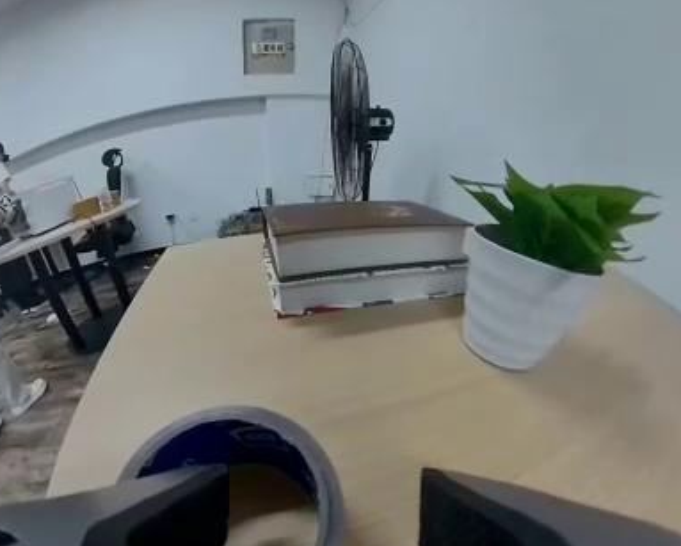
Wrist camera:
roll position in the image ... (x=230, y=424)
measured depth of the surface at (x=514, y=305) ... 17.1 cm
